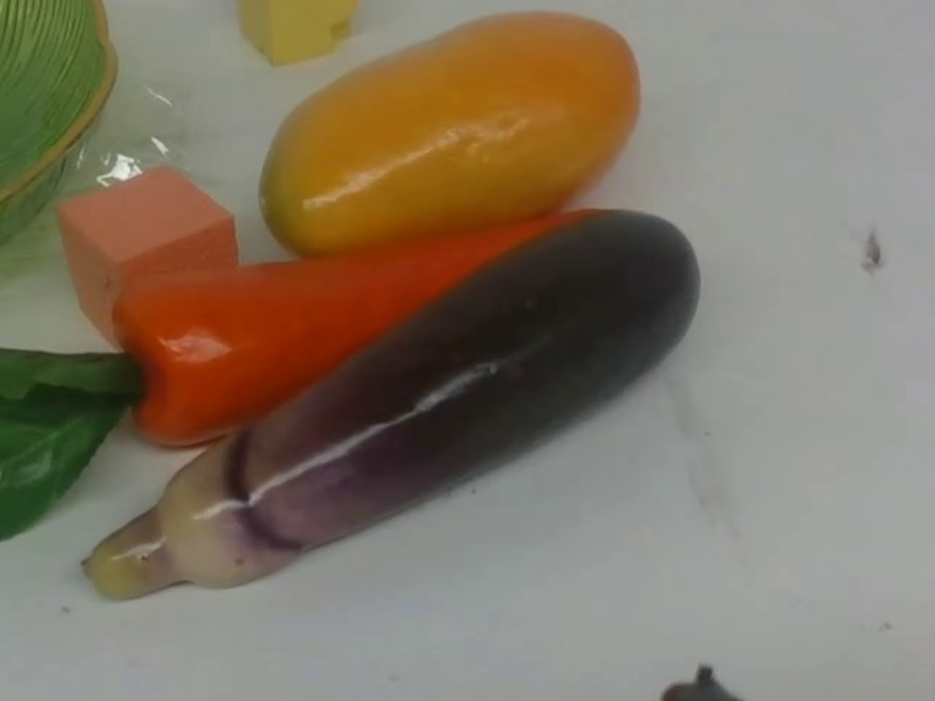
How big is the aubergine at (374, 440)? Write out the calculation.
Physical size ≈ 16.3 cm
Edge pixels: (120, 599), (690, 243)
Apparent size = sqrt((690 - 120)^2 + (599 - 243)^2) = 672 px
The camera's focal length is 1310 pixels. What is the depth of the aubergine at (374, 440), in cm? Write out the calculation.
Distance = focal length * physical size / apparent size = 1310 * 16.3 / 672 = 31.8 cm
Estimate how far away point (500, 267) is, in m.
0.317
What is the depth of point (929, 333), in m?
0.344
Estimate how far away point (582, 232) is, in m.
0.324
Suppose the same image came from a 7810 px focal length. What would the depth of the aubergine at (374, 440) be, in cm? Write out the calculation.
Distance = focal length * physical size / apparent size = 7810 * 16.3 / 672 = 189.4 cm
